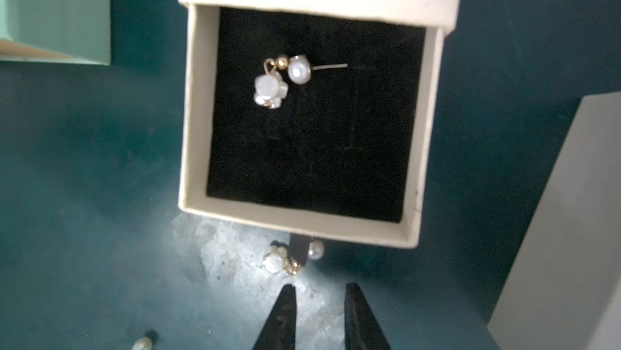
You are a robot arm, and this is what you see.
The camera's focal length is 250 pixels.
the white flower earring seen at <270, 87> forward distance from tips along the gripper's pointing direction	3 cm.
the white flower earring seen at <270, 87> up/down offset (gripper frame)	Up 7 cm.
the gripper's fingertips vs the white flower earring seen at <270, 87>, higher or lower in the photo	Lower.
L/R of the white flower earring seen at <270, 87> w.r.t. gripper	Left.
